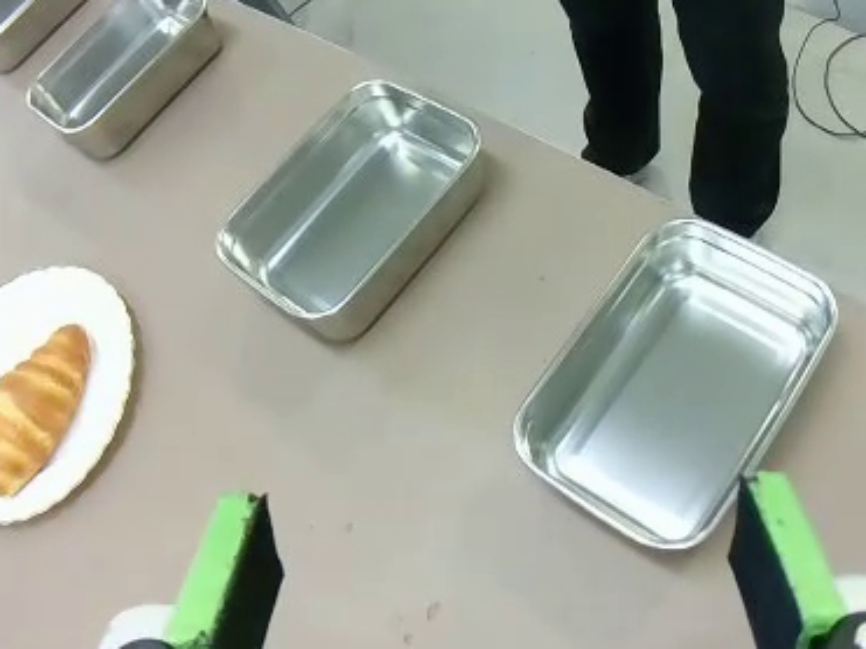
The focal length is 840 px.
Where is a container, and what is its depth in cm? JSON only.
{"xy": [664, 398], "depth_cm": 50.9}
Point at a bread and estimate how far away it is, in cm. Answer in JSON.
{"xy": [36, 398], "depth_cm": 56.9}
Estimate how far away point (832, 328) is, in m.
0.447
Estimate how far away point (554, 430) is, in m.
0.501
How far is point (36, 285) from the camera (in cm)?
66.5
